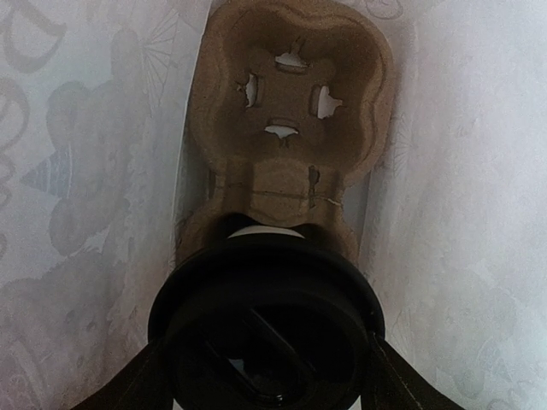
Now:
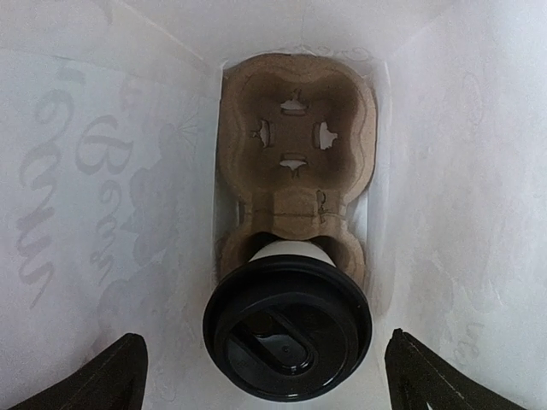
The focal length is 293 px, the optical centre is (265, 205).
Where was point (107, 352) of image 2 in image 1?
on the gripper
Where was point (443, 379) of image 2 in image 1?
on the gripper
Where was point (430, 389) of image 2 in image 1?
on the gripper
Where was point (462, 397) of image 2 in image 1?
on the gripper
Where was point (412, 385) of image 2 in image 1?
on the gripper
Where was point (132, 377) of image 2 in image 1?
on the gripper
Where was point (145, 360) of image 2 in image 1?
on the gripper
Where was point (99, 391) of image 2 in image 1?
on the gripper
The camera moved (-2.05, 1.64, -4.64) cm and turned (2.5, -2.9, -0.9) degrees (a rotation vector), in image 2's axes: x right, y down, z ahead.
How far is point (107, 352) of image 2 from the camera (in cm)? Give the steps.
Same point in image 1: it moves with the camera, so can't triangulate
Estimated depth ≈ 7.4 cm
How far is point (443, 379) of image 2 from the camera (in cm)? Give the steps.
Same point in image 1: it moves with the camera, so can't triangulate
Estimated depth ≈ 5.8 cm
